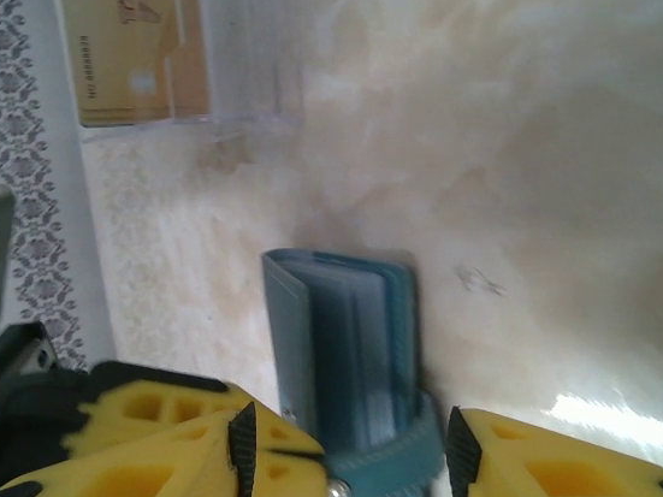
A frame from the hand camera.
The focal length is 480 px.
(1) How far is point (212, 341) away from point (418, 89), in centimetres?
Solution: 24.2 cm
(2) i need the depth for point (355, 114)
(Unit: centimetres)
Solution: 16.2 cm
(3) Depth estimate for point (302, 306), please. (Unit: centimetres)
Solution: 16.9 cm
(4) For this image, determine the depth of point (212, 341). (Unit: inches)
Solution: 12.8 in
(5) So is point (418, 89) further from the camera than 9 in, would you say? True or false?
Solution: False
